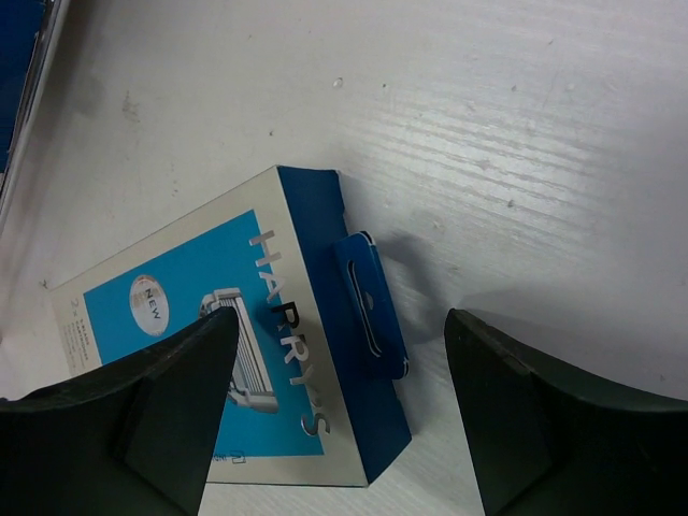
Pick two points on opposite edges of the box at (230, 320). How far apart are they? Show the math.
Physical size ≈ 11.7 cm
Edge pixels: (175, 221), (321, 484)
Size in pixels = √((321 - 175)² + (484 - 221)²) = 301 px
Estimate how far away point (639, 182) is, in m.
0.118
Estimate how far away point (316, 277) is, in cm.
14.6
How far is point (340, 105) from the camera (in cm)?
16.7
